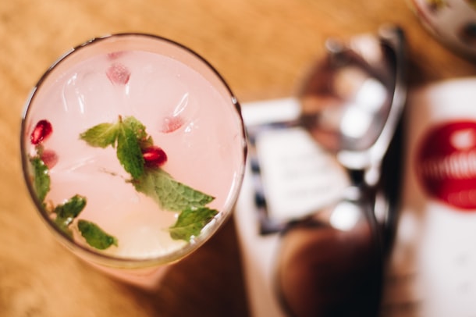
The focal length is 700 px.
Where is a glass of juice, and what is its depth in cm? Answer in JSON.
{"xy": [133, 152], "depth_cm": 25.0}
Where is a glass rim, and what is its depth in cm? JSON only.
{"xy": [89, 250], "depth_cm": 24.0}
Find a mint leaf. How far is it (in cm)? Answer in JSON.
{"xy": [169, 191], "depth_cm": 24.9}
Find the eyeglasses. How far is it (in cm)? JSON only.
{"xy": [367, 205], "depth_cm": 32.0}
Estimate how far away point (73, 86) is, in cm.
26.5
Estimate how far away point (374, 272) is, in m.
0.314
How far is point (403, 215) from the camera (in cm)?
32.3
